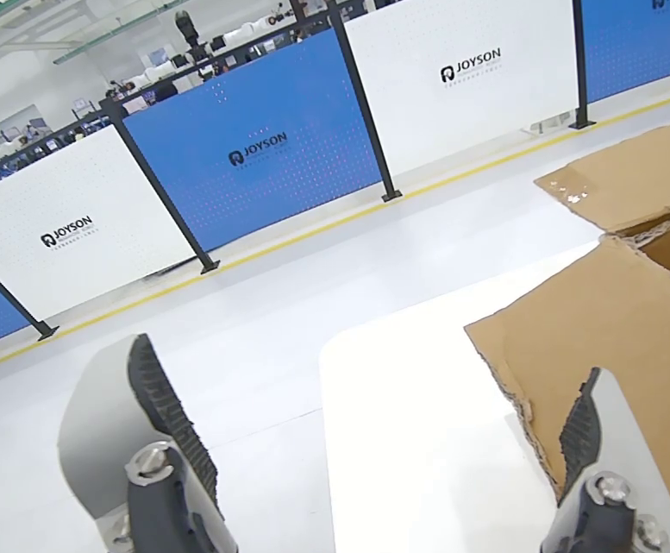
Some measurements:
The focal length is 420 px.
Q1. Which sits further from the lens, the spot at pixel [495, 38] or the spot at pixel [206, 411]?
A1. the spot at pixel [495, 38]

Q2. How far away does the spot at pixel [22, 235] sit from the point where this was shot?
A2. 281 cm

Q3. What's the range from the camera to the spot at pixel [84, 287]?
A3. 299 cm

Q4. From the spot at pixel [495, 38], how far is the spot at pixel [84, 287]?
A4. 309 cm

Q5. For this image, determine the depth of the spot at pixel [82, 366].
A5. 242 cm

Q6. Next, the distance between the spot at pixel [206, 411] and the spot at pixel [22, 235].
A6. 201 cm

